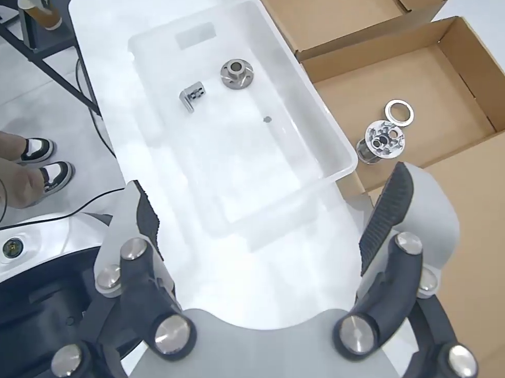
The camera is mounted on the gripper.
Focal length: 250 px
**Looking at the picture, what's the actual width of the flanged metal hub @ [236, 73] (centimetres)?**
5.5 centimetres

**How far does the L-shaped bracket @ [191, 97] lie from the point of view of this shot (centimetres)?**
39.9 centimetres

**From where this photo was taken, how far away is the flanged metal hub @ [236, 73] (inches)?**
15.8 inches

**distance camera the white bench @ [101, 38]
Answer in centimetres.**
44.4 centimetres

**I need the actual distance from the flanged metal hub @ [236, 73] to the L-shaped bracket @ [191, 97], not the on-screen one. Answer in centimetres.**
8.2 centimetres

